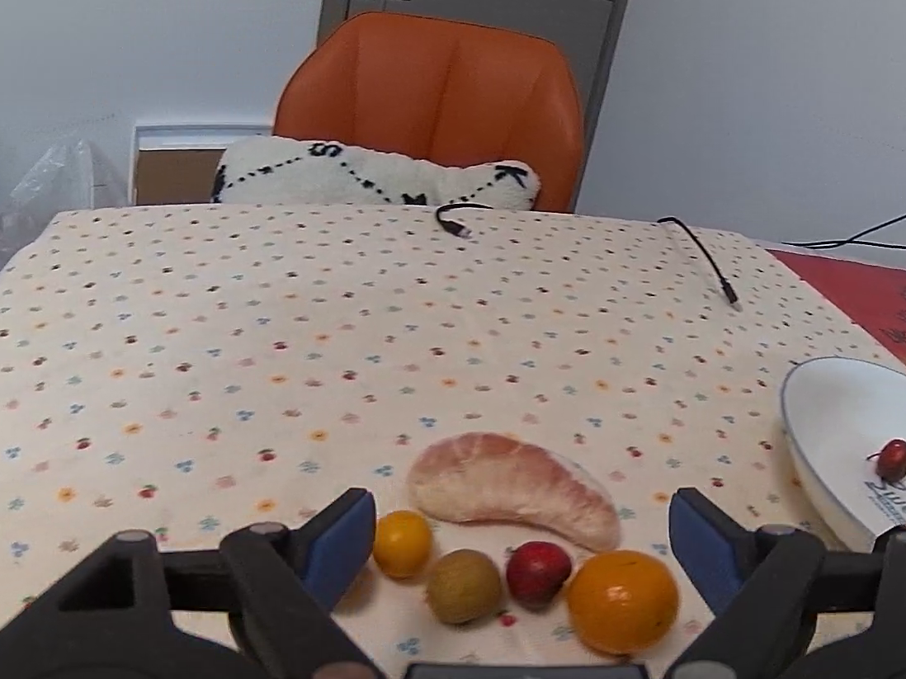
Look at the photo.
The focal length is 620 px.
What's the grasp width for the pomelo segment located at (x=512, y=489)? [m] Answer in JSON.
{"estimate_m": 0.035}
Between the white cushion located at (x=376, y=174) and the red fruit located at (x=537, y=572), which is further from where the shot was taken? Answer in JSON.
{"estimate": "white cushion"}
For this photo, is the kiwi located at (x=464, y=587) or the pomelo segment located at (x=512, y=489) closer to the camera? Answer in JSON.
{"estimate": "kiwi"}
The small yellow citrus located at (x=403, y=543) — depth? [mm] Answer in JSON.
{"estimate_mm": 201}
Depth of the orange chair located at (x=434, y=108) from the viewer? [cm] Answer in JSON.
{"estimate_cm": 90.3}
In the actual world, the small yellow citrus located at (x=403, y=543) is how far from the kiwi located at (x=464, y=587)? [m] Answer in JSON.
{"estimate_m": 0.027}
